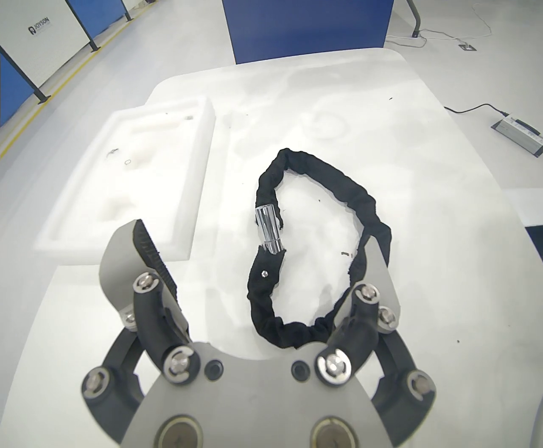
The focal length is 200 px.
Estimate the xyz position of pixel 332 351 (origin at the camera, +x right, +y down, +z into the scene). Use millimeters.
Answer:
(22, 38, 61)

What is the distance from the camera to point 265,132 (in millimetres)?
346

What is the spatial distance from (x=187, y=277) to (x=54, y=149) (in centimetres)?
227.8

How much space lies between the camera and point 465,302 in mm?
178

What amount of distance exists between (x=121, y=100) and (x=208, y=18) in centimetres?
199.9

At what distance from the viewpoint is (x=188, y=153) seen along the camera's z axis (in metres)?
0.29

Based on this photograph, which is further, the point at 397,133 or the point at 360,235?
the point at 397,133

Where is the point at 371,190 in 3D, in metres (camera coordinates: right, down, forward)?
(0.143, -0.048, 0.256)

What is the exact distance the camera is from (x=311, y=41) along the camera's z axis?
1.611 ft

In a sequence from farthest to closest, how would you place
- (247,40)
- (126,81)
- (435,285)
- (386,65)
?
(126,81)
(247,40)
(386,65)
(435,285)

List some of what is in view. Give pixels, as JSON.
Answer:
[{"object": "chain", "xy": [331, 182]}]

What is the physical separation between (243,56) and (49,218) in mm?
590

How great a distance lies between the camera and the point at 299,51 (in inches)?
20.06

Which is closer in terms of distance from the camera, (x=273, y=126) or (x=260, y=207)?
(x=260, y=207)

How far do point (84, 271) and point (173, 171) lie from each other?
0.18 m

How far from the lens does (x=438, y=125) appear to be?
298 millimetres

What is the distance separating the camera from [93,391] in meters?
0.06

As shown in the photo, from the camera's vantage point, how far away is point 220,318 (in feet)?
0.67
